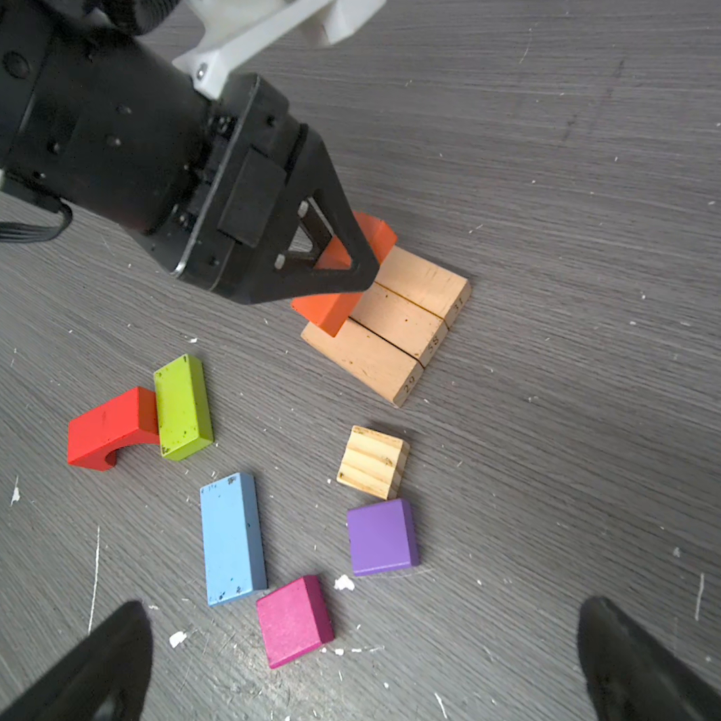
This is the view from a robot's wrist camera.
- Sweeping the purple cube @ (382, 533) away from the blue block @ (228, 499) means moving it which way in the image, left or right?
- right
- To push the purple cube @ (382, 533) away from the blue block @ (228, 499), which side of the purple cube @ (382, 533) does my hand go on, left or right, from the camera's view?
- left
